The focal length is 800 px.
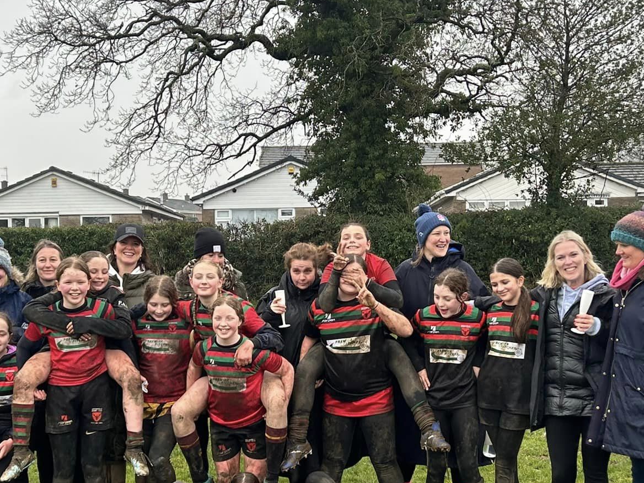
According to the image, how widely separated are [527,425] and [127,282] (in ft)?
9.80

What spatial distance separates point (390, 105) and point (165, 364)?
15.1 metres

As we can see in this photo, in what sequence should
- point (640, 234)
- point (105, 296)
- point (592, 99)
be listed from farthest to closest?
point (592, 99), point (105, 296), point (640, 234)

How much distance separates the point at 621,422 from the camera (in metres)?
4.43

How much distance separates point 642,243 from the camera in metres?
4.52

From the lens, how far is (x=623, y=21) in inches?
680

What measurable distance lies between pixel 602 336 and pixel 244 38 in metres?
17.1

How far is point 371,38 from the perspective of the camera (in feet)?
61.1

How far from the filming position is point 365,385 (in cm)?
506

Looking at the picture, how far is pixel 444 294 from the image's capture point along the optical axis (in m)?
5.09

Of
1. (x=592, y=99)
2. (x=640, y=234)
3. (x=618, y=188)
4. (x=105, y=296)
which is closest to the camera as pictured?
(x=640, y=234)

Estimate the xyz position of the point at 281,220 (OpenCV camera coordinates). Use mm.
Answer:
(-987, -499, 19361)

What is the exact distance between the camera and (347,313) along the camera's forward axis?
5.01 meters

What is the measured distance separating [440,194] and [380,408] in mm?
23381

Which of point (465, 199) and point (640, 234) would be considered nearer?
point (640, 234)

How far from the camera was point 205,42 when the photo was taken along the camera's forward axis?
20.1 metres

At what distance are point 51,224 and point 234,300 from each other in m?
34.9

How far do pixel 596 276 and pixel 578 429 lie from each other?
0.94 meters

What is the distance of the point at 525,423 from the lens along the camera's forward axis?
16.0 ft

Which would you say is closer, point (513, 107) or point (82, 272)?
point (82, 272)

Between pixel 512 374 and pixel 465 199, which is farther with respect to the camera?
pixel 465 199

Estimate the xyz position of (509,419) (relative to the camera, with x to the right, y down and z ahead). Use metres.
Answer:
(1.16, 1.10, 4.90)

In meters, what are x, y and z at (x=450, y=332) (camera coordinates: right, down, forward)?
(0.82, 0.59, 5.10)
